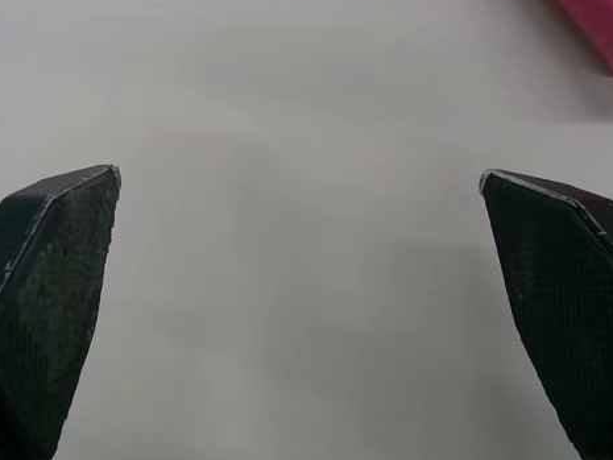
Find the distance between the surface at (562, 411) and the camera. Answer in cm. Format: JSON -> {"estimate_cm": 7}
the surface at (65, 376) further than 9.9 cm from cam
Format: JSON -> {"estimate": false}
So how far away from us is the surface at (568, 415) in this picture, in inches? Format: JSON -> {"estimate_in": 3}
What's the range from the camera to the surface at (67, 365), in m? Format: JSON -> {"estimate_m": 0.07}
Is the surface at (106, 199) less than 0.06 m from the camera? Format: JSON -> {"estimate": false}
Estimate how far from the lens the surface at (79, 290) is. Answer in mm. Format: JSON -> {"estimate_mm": 77}
